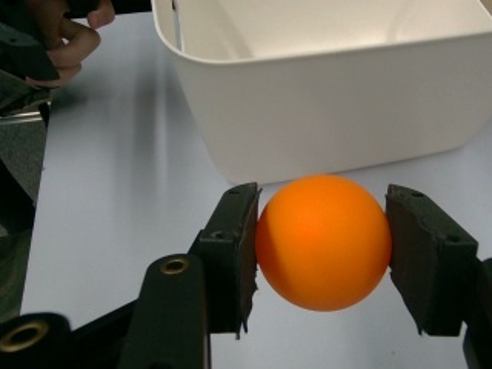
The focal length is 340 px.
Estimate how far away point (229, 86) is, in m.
0.176
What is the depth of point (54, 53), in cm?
25.7
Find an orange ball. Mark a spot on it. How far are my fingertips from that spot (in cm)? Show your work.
Where the fingertips would meet: at (314, 203), depth: about 11.2 cm
Orange ball: at (323, 234), depth: about 7.4 cm
Forward = object depth - fingertip depth = 7.4 - 11.2 = -3.8 cm
Right of the fingertips: about -0.1 cm
Down from the fingertips: about 0.4 cm
Straight-line distance = sqrt(forward^2 + right^2 + down^2) = sqrt((-3.8)^2 + (-0.1)^2 + 0.4^2) = 3.8 cm
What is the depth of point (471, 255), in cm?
6.4
